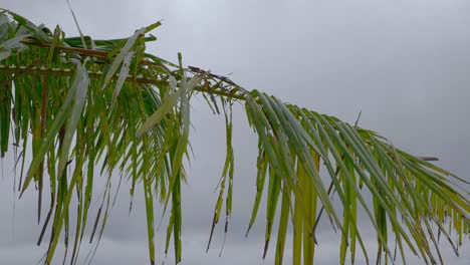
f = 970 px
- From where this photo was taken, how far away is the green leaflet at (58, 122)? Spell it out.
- four hundred thirty-eight centimetres
